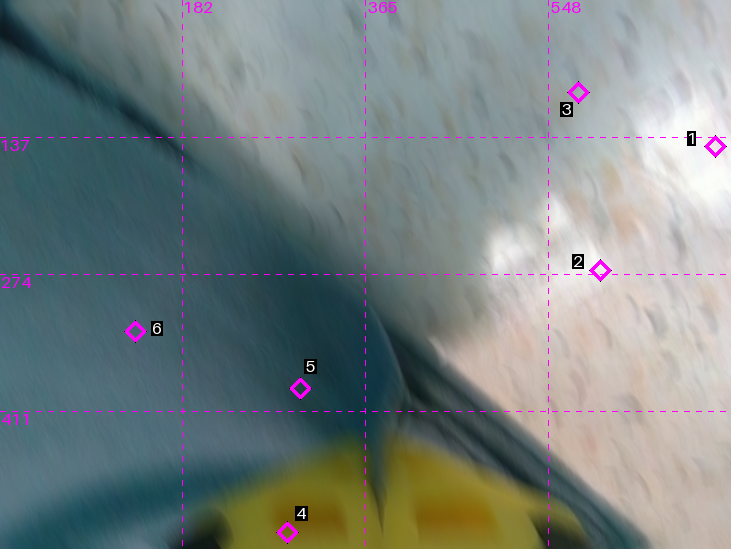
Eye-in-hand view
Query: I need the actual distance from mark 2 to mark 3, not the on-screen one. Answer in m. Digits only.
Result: 0.032
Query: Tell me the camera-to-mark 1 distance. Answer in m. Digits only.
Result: 0.074
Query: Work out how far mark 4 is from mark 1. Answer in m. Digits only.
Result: 0.087
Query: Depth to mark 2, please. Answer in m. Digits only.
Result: 0.088
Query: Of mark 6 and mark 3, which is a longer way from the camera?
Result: mark 6
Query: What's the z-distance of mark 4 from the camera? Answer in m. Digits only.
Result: 0.069
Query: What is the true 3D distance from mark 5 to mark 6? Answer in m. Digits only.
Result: 0.035
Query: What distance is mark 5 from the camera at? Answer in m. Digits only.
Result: 0.103
